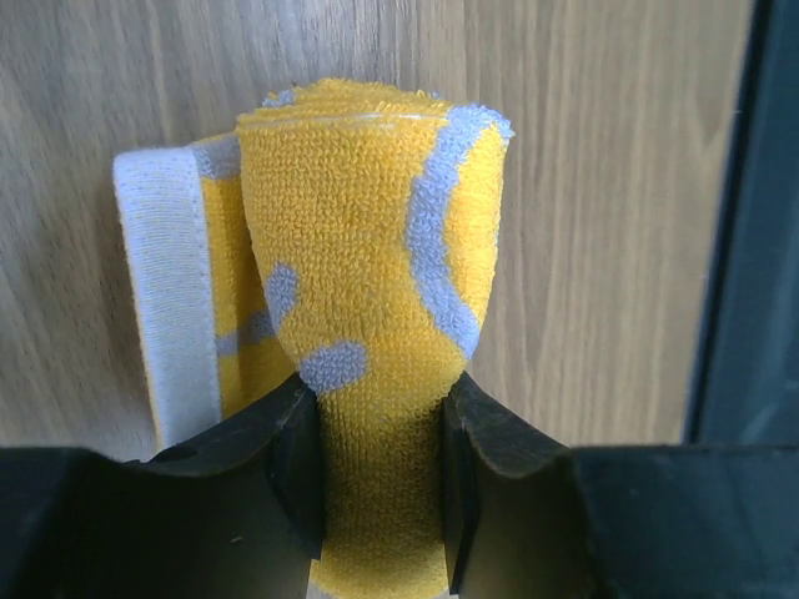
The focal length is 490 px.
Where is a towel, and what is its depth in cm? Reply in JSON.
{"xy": [315, 242], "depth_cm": 9.4}
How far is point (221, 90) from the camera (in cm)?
11.9
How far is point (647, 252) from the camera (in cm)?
21.1
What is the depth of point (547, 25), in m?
0.157
